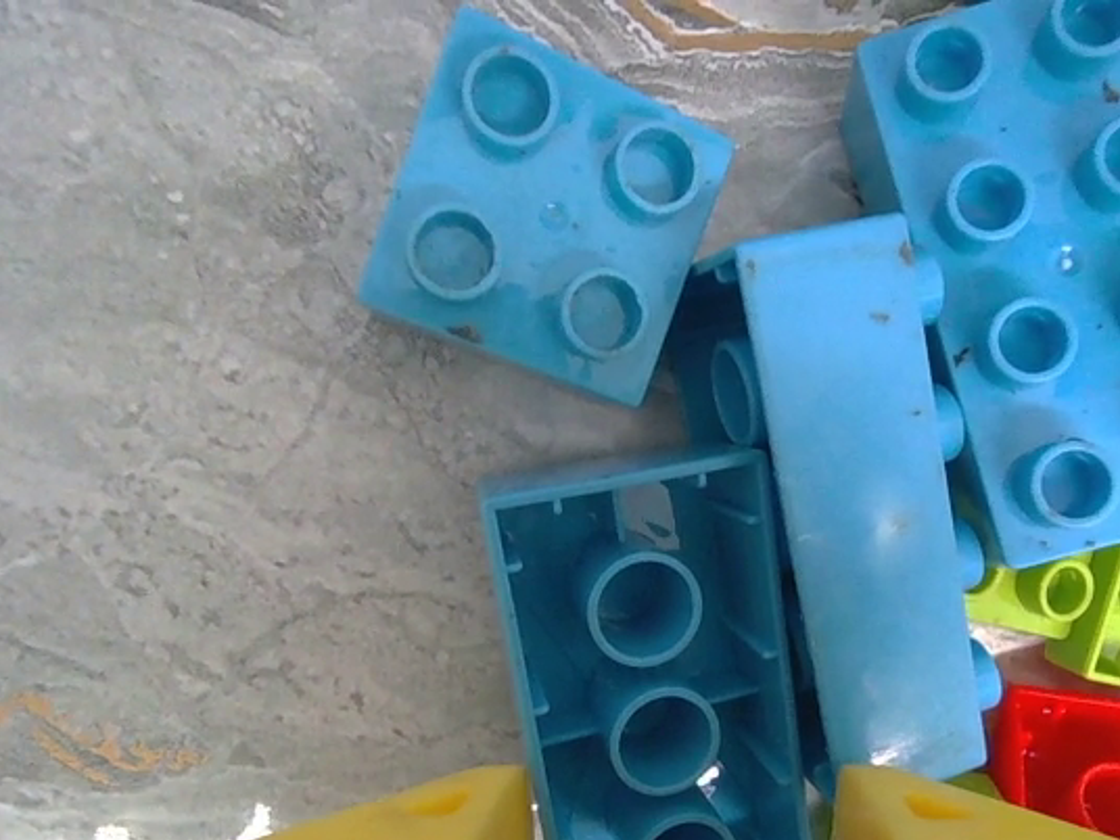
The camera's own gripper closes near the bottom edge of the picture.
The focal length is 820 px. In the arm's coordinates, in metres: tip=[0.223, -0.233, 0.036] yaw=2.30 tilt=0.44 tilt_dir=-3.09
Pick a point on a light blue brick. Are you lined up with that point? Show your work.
Light blue brick: pixel (634, 565)
Going straight down, the gripper lands at: (680, 808)
Offset right in the image ≈ -0.004 m
Offset up in the image ≈ 0.028 m
Image right, in the arm's axes = (cos(yaw), sin(yaw)) = (cos(2.30), sin(2.30)) = (-0.666, 0.746)
Image up, in the arm's axes = (-sin(yaw), cos(yaw)) = (-0.746, -0.666)
Move = offset right × image right + offset up × image up = -0.004 × (-0.666, 0.746) + 0.028 × (-0.746, -0.666) = (-0.018, -0.022) m
New position = tip + move = (0.223, -0.233) + (-0.018, -0.022) = (0.205, -0.255) m
Length of the move = √((-0.018)² + (-0.022)²) = 0.028 m
Lined up (within 0.02 m)? 0.028 ≥ 0.02, so no
